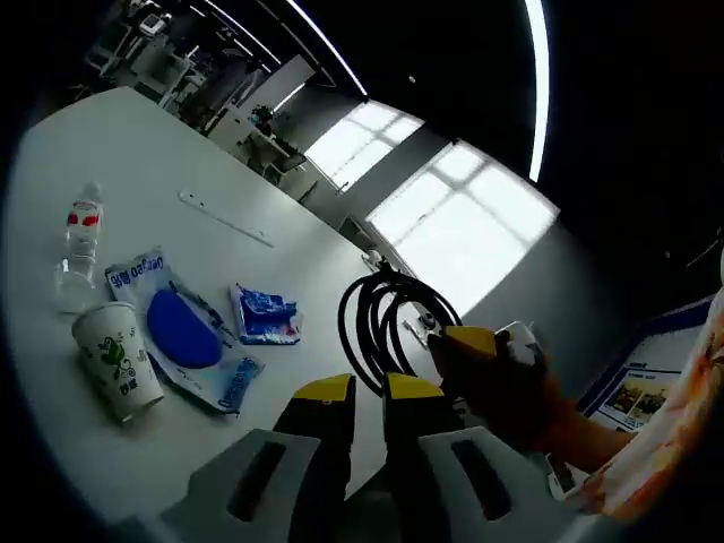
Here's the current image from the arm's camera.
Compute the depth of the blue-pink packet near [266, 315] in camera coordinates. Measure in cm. 34.9
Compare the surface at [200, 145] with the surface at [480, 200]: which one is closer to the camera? surface at [200, 145]
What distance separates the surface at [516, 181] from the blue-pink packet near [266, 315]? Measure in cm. 309.4
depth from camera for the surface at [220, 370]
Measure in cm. 21.4
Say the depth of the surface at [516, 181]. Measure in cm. 241.5
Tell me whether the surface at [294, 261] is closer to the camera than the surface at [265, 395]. no
